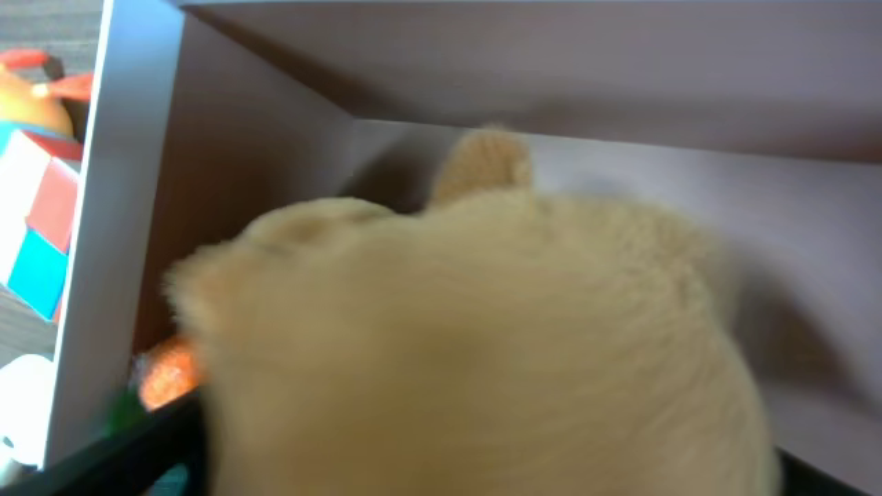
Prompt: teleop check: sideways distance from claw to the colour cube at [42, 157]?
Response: left 13.2 centimetres

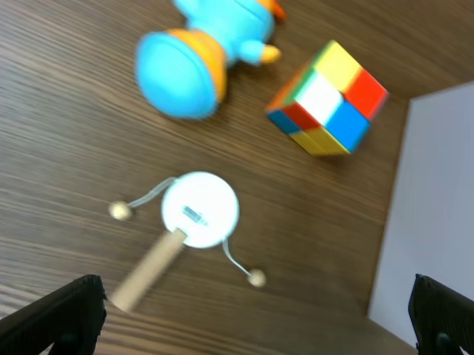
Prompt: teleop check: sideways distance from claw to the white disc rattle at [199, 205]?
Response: left 3.8 centimetres

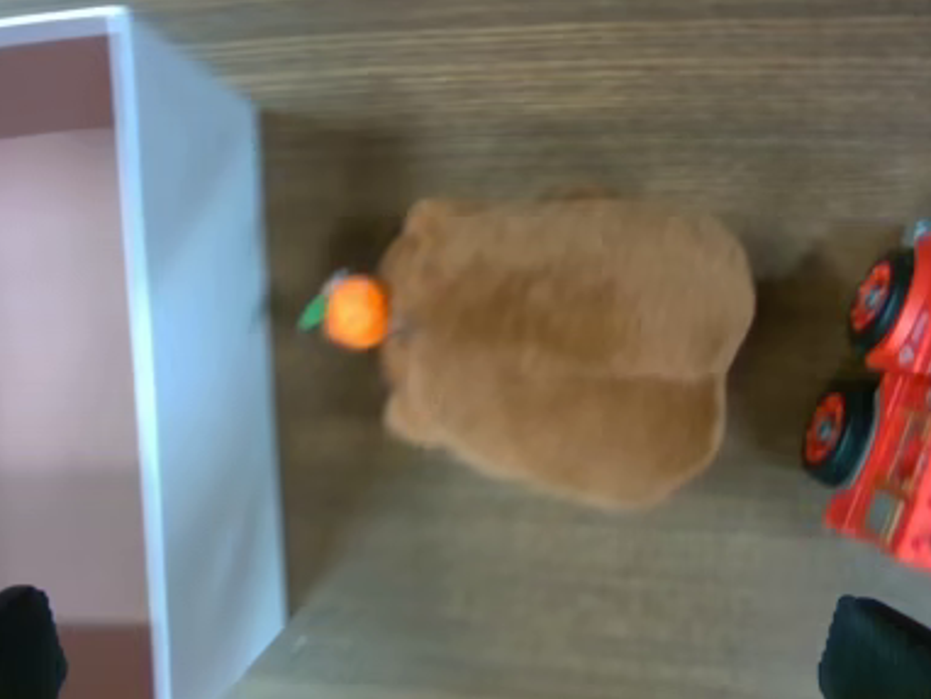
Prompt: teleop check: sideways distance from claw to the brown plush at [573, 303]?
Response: right 3.2 centimetres

